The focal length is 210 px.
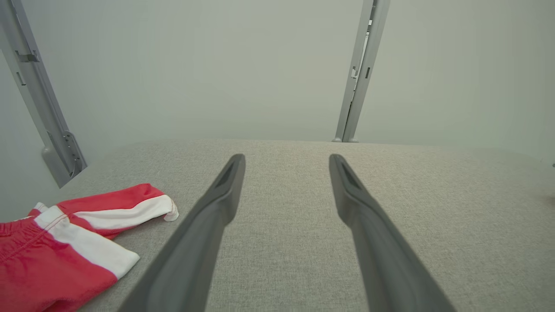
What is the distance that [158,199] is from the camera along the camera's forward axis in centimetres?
26.1

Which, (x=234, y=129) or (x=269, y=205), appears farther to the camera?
(x=234, y=129)

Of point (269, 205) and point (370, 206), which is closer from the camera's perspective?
point (370, 206)

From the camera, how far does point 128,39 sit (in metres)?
0.606

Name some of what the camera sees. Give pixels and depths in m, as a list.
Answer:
- shorts [65,242]: 0.193 m

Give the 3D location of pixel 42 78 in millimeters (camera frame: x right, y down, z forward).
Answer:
(-740, -222, 627)

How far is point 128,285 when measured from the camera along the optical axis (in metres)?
0.195

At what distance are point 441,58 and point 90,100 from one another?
1.174 meters

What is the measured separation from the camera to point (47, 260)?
0.564 feet

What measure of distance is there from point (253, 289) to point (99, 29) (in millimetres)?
790

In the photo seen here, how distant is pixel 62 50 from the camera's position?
606 mm

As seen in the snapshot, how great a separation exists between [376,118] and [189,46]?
2.209ft

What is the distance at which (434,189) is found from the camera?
341 mm

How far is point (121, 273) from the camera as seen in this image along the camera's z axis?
0.195 metres

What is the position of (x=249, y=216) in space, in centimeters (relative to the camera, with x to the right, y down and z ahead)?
(-3.5, 8.7, 27.2)

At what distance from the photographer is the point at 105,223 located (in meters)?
0.228

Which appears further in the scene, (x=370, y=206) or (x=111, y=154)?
(x=111, y=154)

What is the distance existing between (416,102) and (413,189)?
0.551 meters
